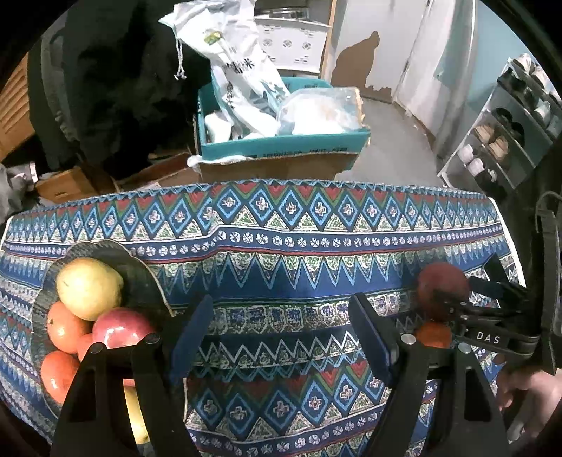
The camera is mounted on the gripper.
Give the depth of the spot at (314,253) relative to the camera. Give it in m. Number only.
0.228
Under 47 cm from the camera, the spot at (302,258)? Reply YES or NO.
YES.
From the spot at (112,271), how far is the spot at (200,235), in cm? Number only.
10.8
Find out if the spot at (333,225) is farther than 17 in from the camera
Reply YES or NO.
NO.
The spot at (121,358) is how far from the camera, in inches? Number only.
2.3
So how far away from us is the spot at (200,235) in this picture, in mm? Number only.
226
